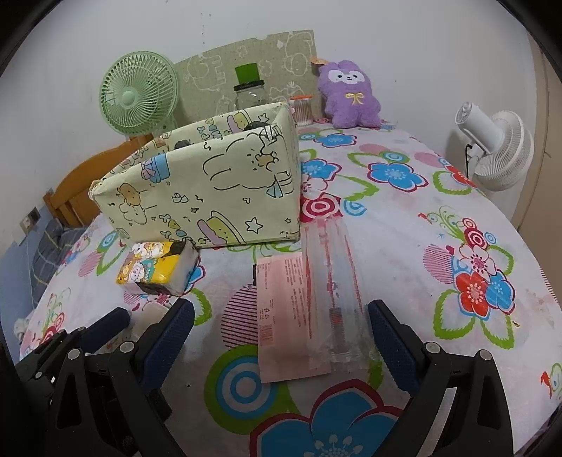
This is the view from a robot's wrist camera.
[request] What is the direct line distance between the purple plush toy seen at (352,105) and the pink printed packet seen at (285,311)? No need to be exact.
[reply] 461 millimeters
[request] Is the pink printed packet seen at (285,311) small enough across to fit a 50 millimeters opening? Reply YES or NO.
[reply] YES
[request] Distance from camera: which is greater, the pink printed packet seen at (285,311) or the purple plush toy seen at (352,105)?
[reply] the purple plush toy
